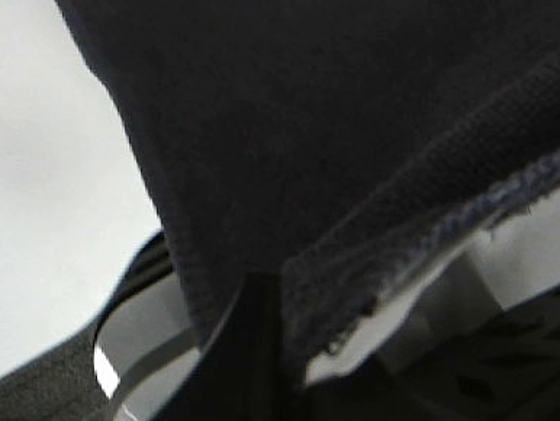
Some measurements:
> Estimate, in the real 3D scene, the distance from the surface at column 248, row 375 to the surface at column 489, row 343.
1: 445 millimeters
2: 1191 millimeters
3: 728 millimeters
4: 1948 millimeters
1
> what depth is the surface at column 106, row 349 at
1: 476 millimeters
2: 757 millimeters
2
> What distance separates the surface at column 142, row 314 from the surface at column 361, row 350?
1: 308 millimeters
2: 458 millimeters
3: 207 millimeters
4: 681 millimeters
4
